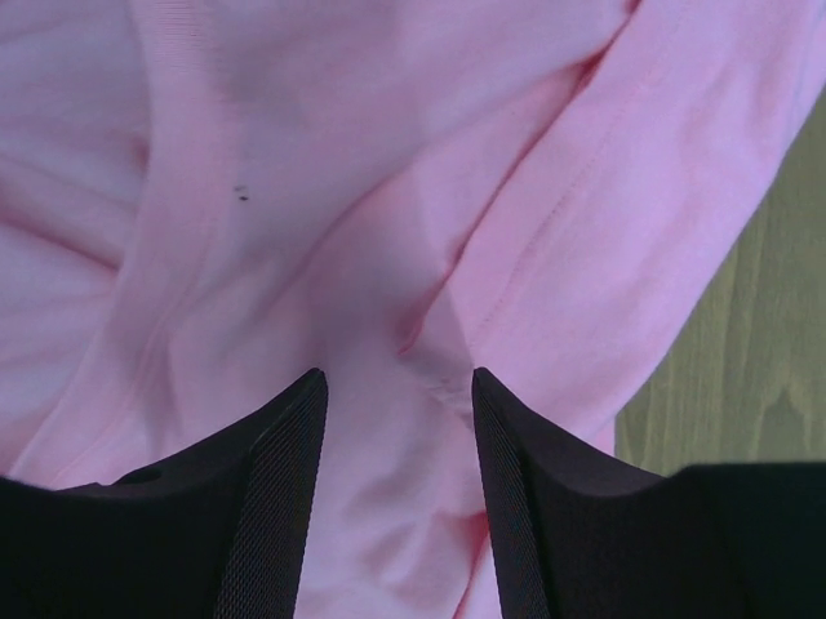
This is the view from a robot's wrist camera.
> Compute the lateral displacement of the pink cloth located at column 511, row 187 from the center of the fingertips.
Right: 0.034 m.
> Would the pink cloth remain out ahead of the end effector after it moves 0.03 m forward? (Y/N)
Y.
